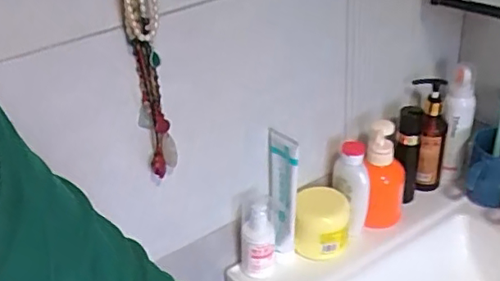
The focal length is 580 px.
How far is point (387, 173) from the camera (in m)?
0.799
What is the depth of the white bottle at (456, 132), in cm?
88.2
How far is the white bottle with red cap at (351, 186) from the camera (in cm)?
81.7
